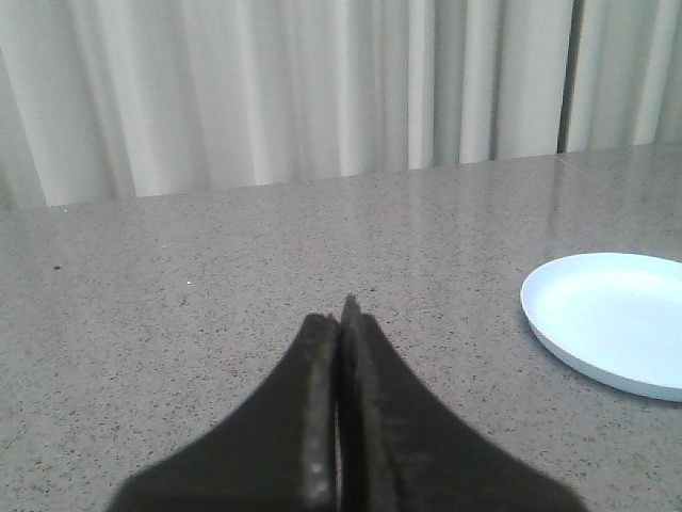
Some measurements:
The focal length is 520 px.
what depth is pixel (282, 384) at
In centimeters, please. 8.7 centimeters
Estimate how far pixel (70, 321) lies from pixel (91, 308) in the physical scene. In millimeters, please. 23 millimeters
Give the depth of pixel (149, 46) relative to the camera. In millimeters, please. 701 millimeters
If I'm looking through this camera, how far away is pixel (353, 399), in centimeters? 9.3 centimeters
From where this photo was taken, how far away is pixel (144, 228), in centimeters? 67.4 centimeters
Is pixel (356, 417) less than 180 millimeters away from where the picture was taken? yes
